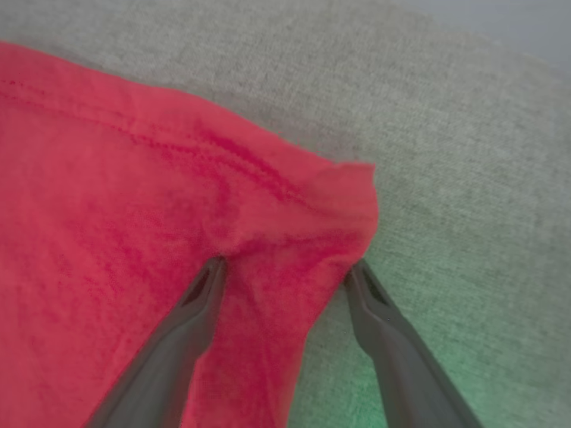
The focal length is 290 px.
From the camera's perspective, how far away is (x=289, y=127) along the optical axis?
12.0 cm

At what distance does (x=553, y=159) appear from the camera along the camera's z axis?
113mm

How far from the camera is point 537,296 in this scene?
0.108 meters

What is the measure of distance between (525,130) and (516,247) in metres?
0.045

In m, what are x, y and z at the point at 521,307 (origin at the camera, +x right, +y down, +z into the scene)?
(0.086, 0.034, 0.108)

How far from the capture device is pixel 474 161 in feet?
0.381

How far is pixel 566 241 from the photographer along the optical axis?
0.359ft

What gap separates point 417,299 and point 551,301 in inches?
1.89

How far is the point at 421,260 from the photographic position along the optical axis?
11.2cm

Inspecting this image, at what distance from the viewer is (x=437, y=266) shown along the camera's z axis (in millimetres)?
112

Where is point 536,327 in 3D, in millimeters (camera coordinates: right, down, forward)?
(91, 41, 107)

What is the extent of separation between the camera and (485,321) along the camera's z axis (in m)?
0.109

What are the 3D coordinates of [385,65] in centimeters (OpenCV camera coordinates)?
(4.1, -6.0, 12.1)

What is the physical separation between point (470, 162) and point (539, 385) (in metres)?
0.084

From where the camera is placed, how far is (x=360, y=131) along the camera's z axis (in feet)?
0.390

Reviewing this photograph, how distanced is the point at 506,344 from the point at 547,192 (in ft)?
0.192

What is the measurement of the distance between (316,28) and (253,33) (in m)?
0.026

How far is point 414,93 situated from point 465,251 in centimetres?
6.5
